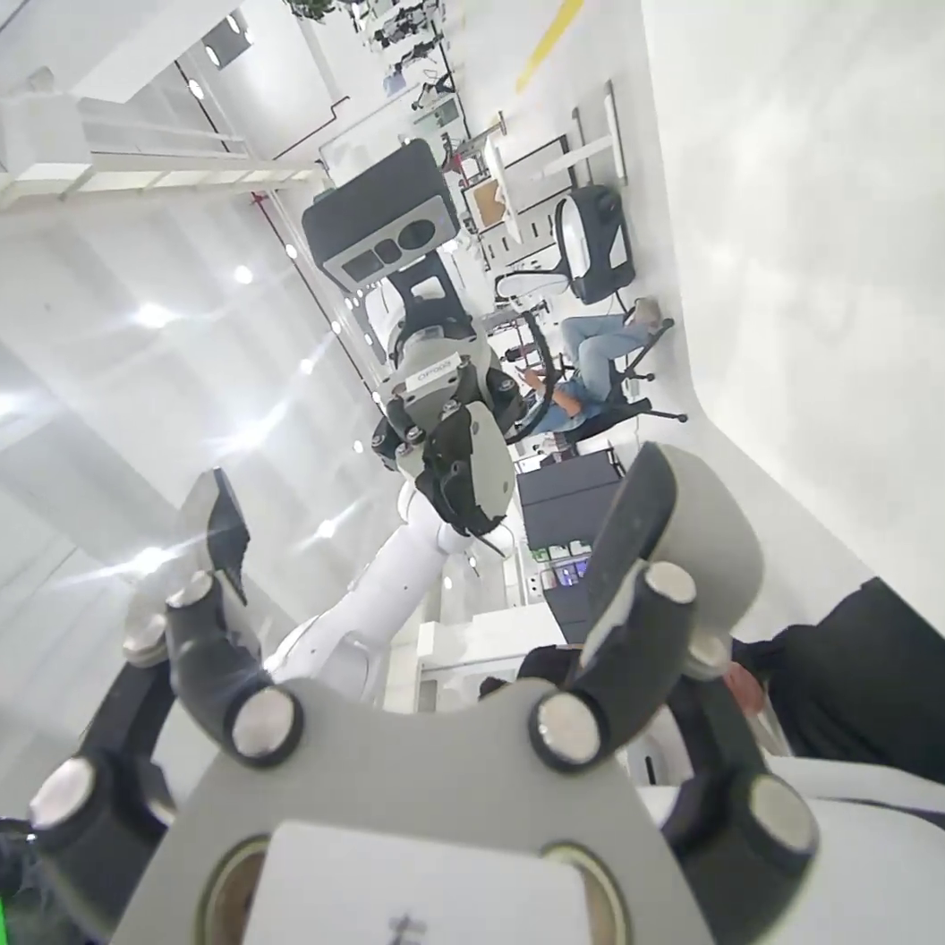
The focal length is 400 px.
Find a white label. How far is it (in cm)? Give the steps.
Pixel: (332, 884)
Opposite edges: (259, 883), (582, 883)
Size in the image = 582 - 259 = 323 px
Physical size ~ 3.6 cm
Depth = focal length * physical size / size in the image = 400 * 3.6 / 323 = 4.5 cm
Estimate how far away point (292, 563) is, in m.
5.24
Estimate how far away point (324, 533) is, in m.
5.75
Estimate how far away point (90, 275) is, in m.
4.31
